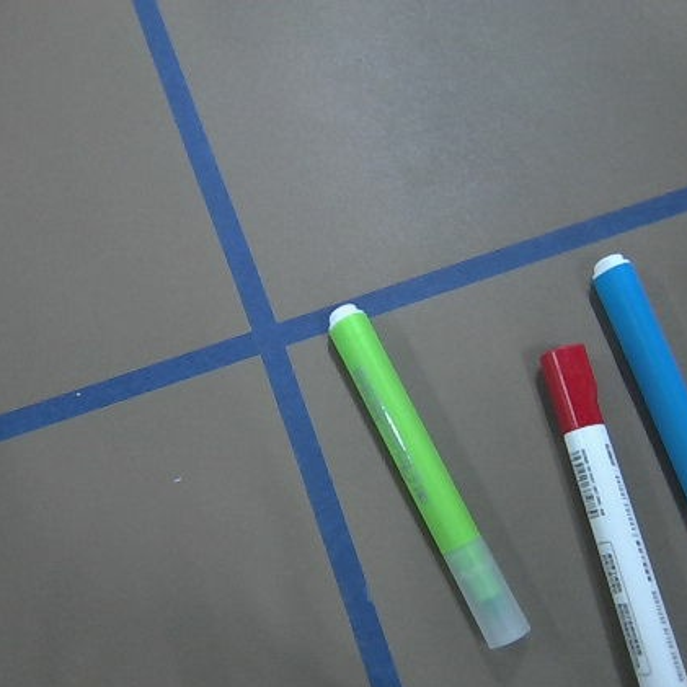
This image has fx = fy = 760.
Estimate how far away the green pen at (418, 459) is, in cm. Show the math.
Physical size ≈ 13.2 cm
Edge pixels: (340, 306), (511, 640)
Size in pixels = sqrt((511 - 340)^2 + (640 - 306)^2) = 375 px
Depth = focal length * physical size / size in pixels = 760 * 13.2 / 375 = 26.8 cm
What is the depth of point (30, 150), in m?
0.32
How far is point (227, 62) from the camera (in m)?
0.33
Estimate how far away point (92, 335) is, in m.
0.30
